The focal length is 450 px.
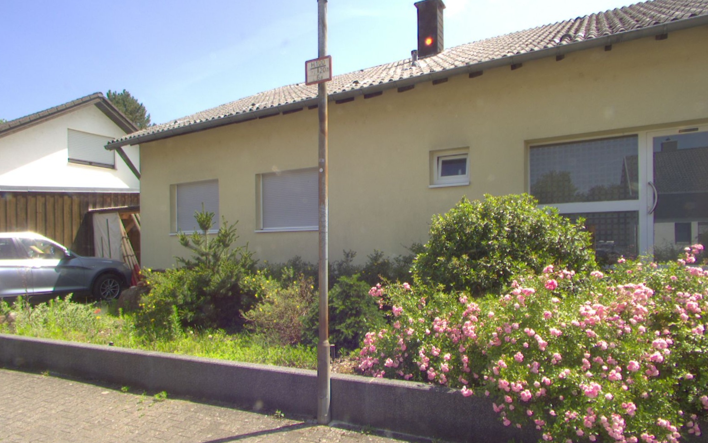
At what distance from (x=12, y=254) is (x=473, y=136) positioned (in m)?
9.40

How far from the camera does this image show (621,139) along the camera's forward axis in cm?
699

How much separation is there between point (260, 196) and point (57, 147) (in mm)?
10606

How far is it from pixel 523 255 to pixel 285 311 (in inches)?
119

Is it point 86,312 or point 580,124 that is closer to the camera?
point 580,124

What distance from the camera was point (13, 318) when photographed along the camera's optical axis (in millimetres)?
6458

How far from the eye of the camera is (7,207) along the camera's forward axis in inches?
445

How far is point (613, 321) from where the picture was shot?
3.16 m

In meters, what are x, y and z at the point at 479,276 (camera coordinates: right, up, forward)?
(1.19, -0.50, 4.32)

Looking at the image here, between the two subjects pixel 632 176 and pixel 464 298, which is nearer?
pixel 464 298

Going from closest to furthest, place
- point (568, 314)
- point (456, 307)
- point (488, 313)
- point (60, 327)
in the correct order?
point (568, 314), point (488, 313), point (456, 307), point (60, 327)

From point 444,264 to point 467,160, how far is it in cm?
362

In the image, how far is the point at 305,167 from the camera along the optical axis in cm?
909

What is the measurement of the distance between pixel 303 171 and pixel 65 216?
26.9 feet

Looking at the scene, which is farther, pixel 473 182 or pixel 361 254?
pixel 361 254

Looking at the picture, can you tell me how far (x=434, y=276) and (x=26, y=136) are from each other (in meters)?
15.9

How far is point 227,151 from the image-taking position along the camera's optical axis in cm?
1010

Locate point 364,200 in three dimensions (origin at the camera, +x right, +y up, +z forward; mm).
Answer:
(185, 384, 8421)

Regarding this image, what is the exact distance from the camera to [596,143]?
711 cm

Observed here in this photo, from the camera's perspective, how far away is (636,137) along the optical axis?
22.3 feet

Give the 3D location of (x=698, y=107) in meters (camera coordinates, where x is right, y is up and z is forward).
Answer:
(4.50, 1.42, 6.24)

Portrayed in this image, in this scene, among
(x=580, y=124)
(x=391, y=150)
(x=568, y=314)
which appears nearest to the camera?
(x=568, y=314)

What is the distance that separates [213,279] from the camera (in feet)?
21.3
